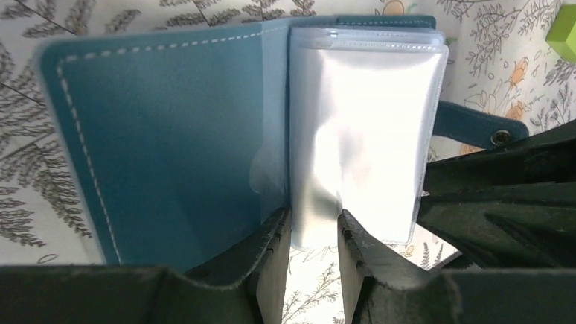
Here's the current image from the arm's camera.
If you covered the left half of this photo with your hand, would most of the green cube located at x=574, y=33 still be visible?
yes

In the camera view, which side of the green cube located at x=574, y=33, right or left, faces toward the gripper?
left

